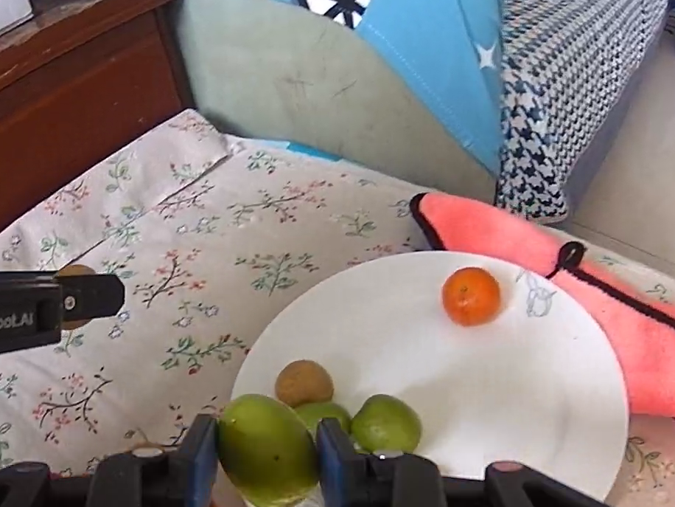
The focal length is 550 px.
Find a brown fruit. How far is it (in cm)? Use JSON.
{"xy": [301, 381], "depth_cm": 26.9}
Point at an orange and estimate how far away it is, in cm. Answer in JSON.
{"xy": [469, 291], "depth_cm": 27.8}
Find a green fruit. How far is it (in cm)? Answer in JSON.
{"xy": [269, 457], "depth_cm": 13.2}
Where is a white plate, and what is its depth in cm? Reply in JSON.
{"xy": [530, 384], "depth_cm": 25.6}
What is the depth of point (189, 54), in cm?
51.7
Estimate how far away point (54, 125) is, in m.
0.44
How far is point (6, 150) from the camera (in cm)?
41.1
